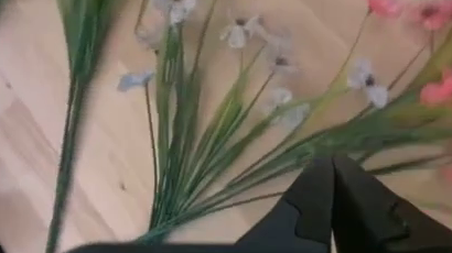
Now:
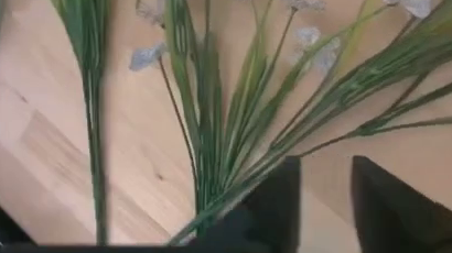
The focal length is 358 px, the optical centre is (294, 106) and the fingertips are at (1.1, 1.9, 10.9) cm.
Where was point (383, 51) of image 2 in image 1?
[342, 125]
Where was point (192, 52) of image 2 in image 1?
[177, 82]
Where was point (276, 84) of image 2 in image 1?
[246, 128]
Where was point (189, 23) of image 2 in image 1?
[180, 58]
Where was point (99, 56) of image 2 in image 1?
[91, 65]
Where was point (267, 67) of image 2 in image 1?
[241, 112]
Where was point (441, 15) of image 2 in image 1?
[394, 109]
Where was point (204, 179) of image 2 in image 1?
[163, 198]
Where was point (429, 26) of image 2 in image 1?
[383, 115]
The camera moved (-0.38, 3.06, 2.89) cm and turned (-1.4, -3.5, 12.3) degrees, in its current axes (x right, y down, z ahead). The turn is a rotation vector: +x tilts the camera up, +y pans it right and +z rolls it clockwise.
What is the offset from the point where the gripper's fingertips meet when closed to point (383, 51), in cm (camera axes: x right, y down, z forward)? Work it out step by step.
In image 1: (342, 125)
Lens distortion: small
Without the rotation = (342, 125) rotated by (1.4, 3.5, -12.3) degrees = (366, 103)
Parallax in y = 103 - 51 = 52 px
Pixels from centre = 103 - 106 = -3 px
Depth = (focal length * move down - pixels from centre * move ahead) / parallax = (358 * 3.06 - (-3) * 2.89) / 52 = (1095.48 - (-8.67)) / 52 = 1104.15 / 52 = 21.2 cm
Right of the camera = (x - centre x) * depth / focal length = (383 - 294) * 21.2 / 358 = 5.3 cm
Down from the camera = (y - centre y) * depth / focal length = (51 - 106) * 21.2 / 358 = -3.3 cm
From the fingertips = (right, down, depth) - fingertips = (5.3, -3.3, 21.2) - (1.1, 1.9, 10.9) = (4.2, -5.2, 10.3) cm
Is that point where the fingertips would close? no
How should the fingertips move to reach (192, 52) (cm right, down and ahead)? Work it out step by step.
In image 1: (177, 82)
Lens distortion: small
Without the rotation = (177, 82) rotated by (1.4, 3.5, -12.3) degrees = (197, 97)
Parallax in y = 97 - 52 = 45 px
Pixels from centre = 97 - 106 = -9 px
Depth = (focal length * move down - pixels from centre * move ahead) / parallax = (358 * 3.06 - (-9) * 2.89) / 45 = (1095.48 - (-26.01)) / 45 = 1121.49 / 45 = 24.9 cm
Right of the camera = (x - centre x) * depth / focal length = (192 - 294) * 24.9 / 358 = -7.1 cm
Down from the camera = (y - centre y) * depth / focal length = (52 - 106) * 24.9 / 358 = -3.8 cm
From the fingertips = (right, down, depth) - fingertips = (-7.1, -3.8, 24.9) - (1.1, 1.9, 10.9) = (-8.2, -5.7, 14.0) cm
Is that point where the fingertips would close? no
